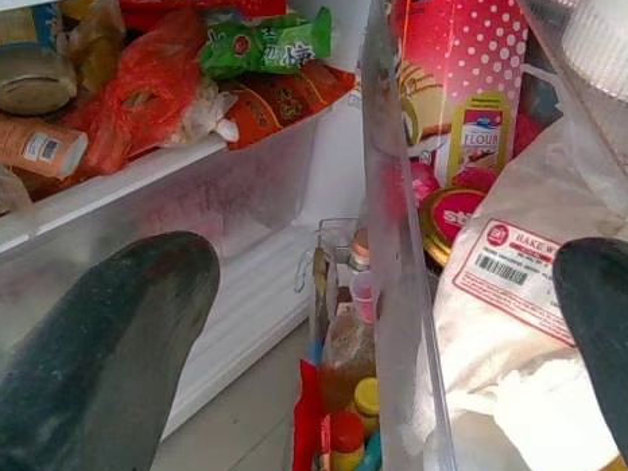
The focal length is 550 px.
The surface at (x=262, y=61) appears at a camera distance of 0.612 meters.
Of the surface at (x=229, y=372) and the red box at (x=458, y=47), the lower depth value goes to the red box at (x=458, y=47).
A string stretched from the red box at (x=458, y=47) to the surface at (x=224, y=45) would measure 0.312 meters.
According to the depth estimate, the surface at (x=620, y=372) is 0.081 meters from the camera.
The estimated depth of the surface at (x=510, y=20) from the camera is 0.323 meters.
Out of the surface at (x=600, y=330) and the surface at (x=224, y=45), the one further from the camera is the surface at (x=224, y=45).
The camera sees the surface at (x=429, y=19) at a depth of 0.343 meters.
